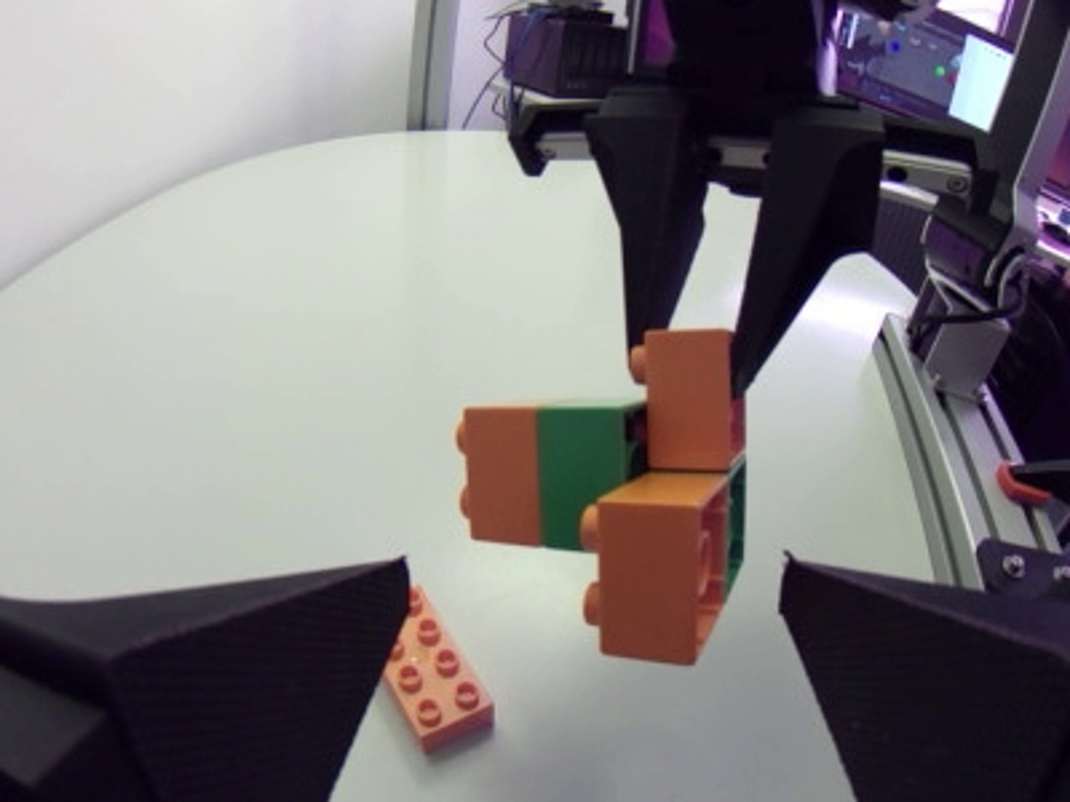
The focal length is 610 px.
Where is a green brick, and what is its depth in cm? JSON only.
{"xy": [587, 431], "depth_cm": 13.3}
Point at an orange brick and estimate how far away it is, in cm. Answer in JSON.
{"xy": [434, 685], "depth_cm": 20.6}
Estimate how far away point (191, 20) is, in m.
0.557
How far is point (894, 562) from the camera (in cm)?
31.1
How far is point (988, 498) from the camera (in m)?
0.303
